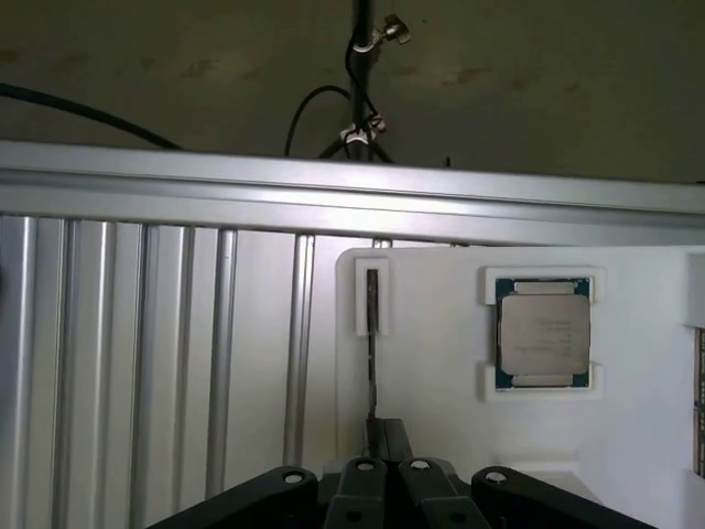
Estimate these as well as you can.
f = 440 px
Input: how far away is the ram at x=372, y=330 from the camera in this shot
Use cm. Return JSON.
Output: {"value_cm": 19.4}
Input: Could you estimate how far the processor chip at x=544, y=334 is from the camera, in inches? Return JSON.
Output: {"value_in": 8.0}
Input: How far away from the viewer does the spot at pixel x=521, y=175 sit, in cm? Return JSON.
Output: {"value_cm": 22.3}
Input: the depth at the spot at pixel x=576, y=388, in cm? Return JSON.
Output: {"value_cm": 20.6}
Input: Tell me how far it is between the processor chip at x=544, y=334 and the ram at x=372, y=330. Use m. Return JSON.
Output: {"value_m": 0.082}
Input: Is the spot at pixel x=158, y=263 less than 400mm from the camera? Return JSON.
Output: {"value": true}
